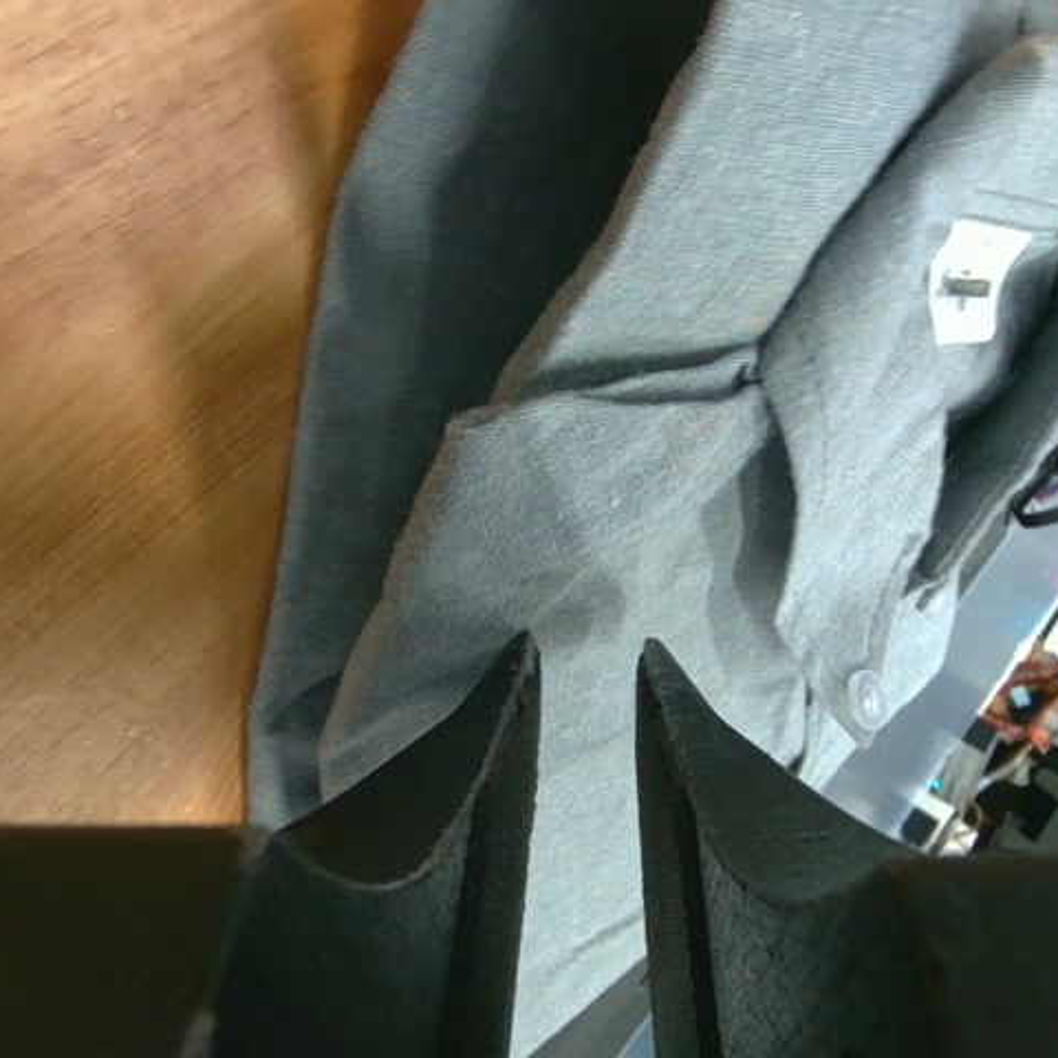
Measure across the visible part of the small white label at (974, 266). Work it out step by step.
Actual size ≈ 2.3 cm
Opposite edges: (946, 342), (990, 225)
Apparent size = sqrt((990 - 946)^2 + (342 - 225)^2) = 125 px
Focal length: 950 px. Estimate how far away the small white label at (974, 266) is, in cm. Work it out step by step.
Distance from the camera = focal length * actual size / apparent size = 950 * 2.3 / 125 = 17.5 cm
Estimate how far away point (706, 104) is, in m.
0.11
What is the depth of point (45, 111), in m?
0.08
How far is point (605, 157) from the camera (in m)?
0.13
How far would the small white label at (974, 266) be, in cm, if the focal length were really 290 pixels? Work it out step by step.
Distance from the camera = focal length * actual size / apparent size = 290 * 2.3 / 125 = 5.3 cm
